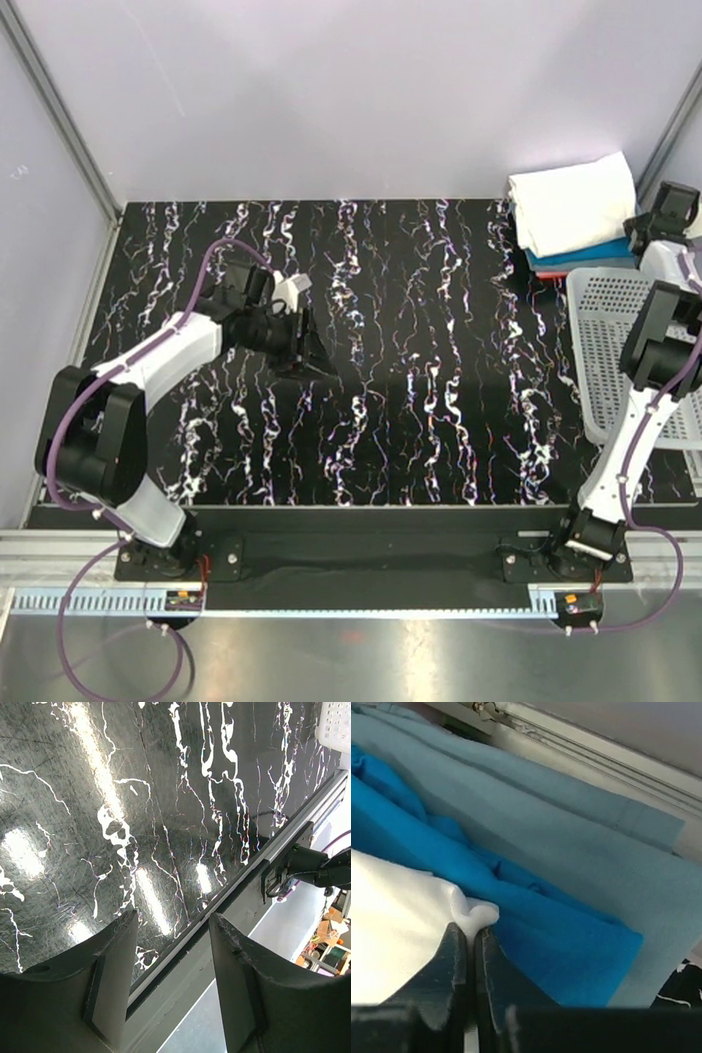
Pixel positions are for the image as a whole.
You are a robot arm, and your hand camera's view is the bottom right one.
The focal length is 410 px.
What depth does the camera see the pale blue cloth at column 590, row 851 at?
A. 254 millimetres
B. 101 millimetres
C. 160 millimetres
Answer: C
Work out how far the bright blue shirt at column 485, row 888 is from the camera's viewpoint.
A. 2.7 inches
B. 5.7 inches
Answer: B
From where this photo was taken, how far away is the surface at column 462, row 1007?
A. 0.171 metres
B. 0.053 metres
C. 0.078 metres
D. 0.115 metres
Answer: C
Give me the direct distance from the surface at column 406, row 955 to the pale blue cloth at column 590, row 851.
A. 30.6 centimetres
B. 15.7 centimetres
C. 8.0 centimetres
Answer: C
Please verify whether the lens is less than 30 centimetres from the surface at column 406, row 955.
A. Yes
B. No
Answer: A
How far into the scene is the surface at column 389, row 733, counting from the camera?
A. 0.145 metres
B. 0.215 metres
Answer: B
